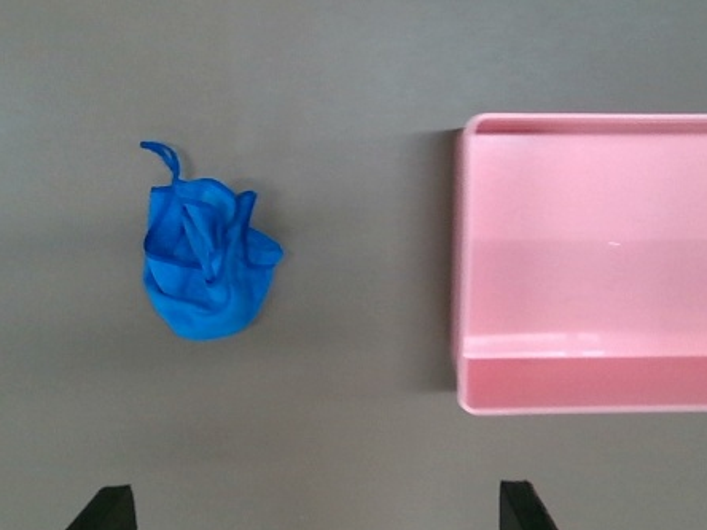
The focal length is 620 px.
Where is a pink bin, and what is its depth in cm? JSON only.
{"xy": [653, 263], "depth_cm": 57.2}
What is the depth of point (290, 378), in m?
0.602
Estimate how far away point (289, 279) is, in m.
0.580
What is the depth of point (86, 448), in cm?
61.8
